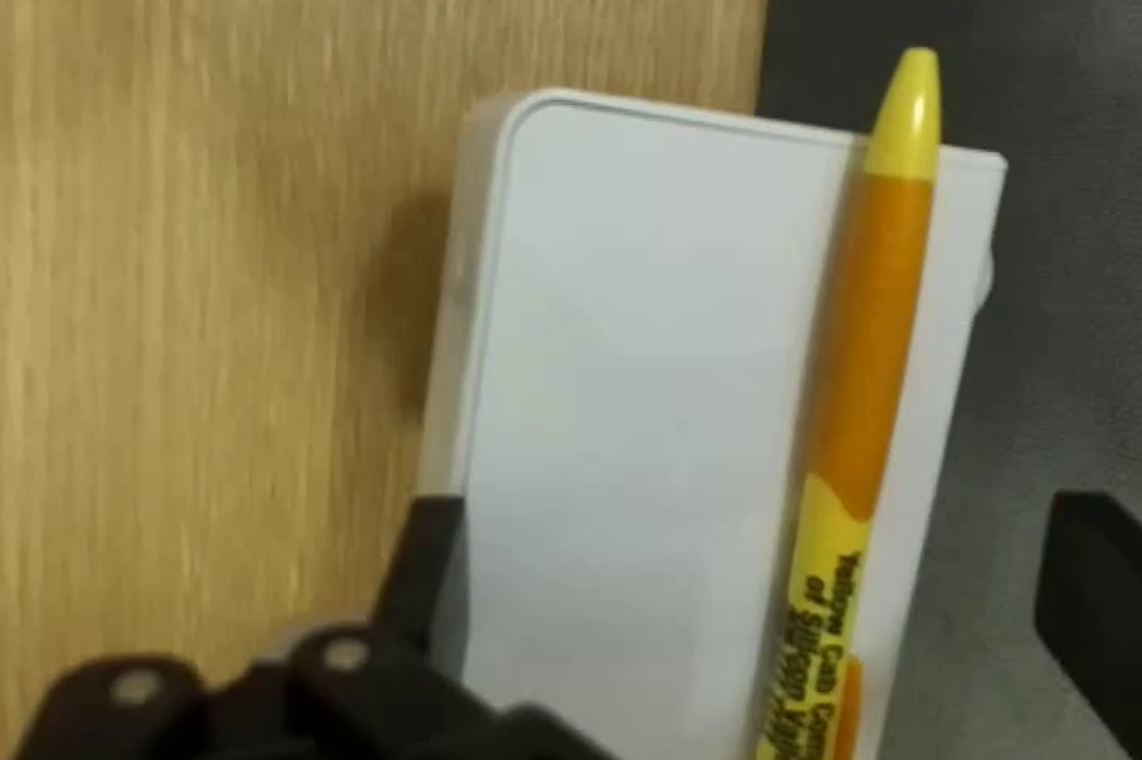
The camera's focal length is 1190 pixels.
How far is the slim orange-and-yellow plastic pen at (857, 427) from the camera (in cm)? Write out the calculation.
Actual span ≈ 1.1 cm
Edge pixels: (806, 420), (893, 433)
Apparent span = √((893 - 806)² + (433 - 420)²) = 88 px
Distance = focal length · actual span / apparent span = 1190 · 1.1 / 88 = 14.9 cm
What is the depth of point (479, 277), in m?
0.146
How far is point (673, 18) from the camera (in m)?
0.231
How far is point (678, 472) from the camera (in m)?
0.156
